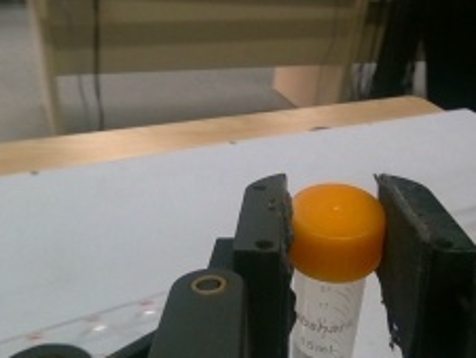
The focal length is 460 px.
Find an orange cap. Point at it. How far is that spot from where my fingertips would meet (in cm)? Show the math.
Where the fingertips would meet: at (326, 215), depth ≈ 11.2 cm
Orange cap: at (337, 212), depth ≈ 9.1 cm
Forward = object depth − fingertip depth = 9.1 − 11.2 = -2.1 cm
Right of the fingertips ≈ 0.0 cm
Down from the fingertips ≈ -0.1 cm
Distance = √(forward² + right² + down²) = √((-2.1)² + 0.0² + (-0.1)²) = 2.1 cm
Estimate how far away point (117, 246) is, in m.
0.350
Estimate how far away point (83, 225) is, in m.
0.364
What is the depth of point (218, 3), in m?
1.555
